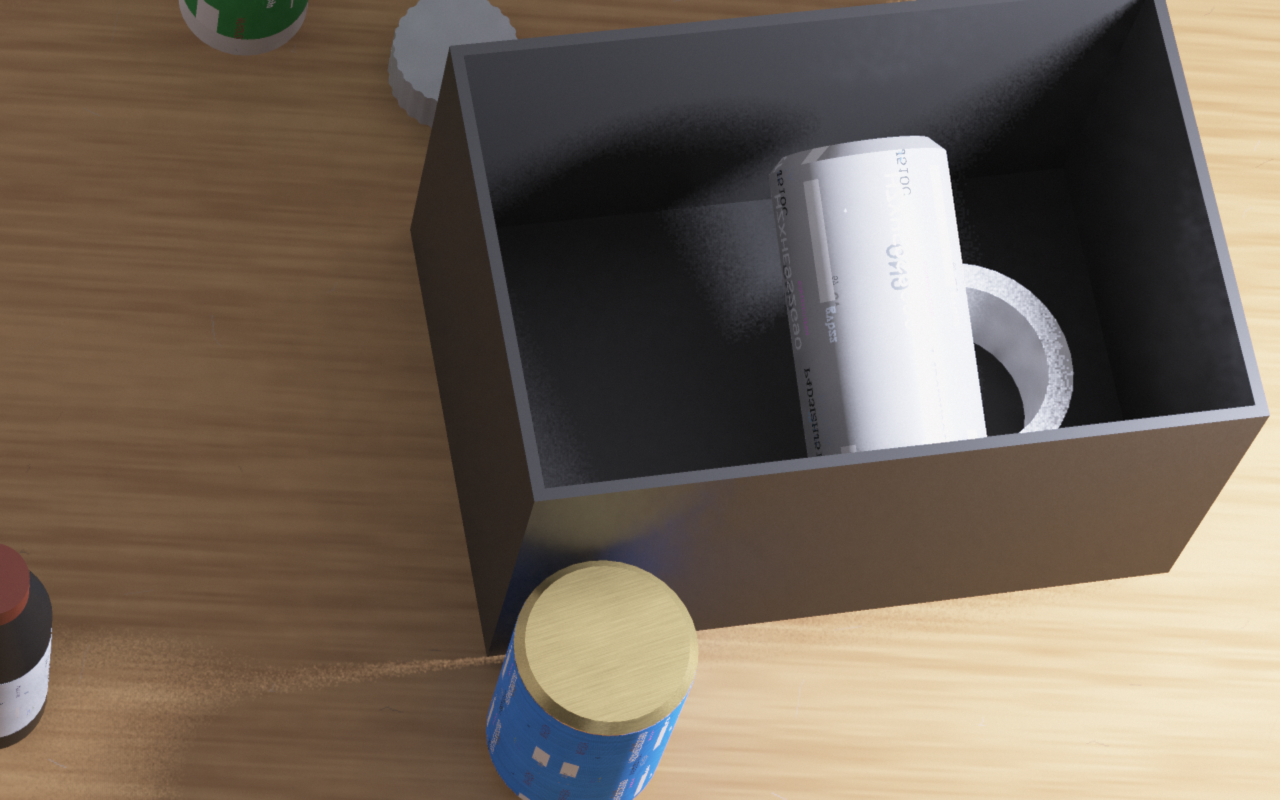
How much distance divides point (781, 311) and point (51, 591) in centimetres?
34.2

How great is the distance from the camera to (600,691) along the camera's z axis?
6.137ft

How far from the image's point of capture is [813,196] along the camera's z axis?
76.19 inches

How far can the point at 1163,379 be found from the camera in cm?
200.8

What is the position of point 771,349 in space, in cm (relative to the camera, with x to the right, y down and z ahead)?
(5.7, -2.2, 206.1)

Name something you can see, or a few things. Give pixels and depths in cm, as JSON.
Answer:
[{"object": "jar", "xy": [876, 296], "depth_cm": 192.6}]

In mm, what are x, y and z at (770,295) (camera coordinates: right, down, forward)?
(57, -46, 2071)

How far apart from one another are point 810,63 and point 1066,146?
0.566 ft

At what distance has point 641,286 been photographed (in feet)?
6.772

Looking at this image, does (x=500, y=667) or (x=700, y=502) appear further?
(x=500, y=667)

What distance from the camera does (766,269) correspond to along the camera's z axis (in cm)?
207.6

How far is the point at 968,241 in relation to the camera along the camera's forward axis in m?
2.095

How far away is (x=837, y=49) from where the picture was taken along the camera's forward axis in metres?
1.965

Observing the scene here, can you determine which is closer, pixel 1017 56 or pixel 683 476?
pixel 683 476

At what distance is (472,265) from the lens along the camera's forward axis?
1914mm

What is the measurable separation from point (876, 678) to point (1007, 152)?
24.9cm

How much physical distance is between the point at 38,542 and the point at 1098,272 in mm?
478
